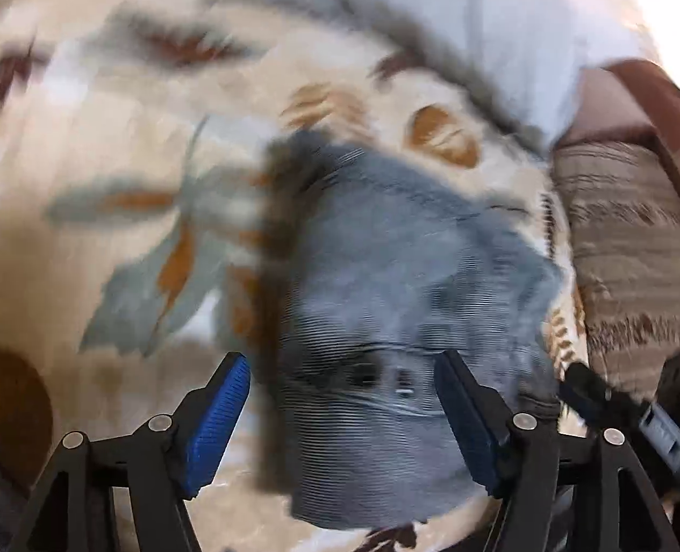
The camera sees the point at [126, 273] at a depth of 7 in.
In this image, the point at [211, 119] is behind the point at [176, 280] by roughly 2 in.
In this image, the depth of the point at [255, 247] is roughly 9 in.
A string stretched from the point at [211, 119] to the point at [101, 50] would measure 6 in.
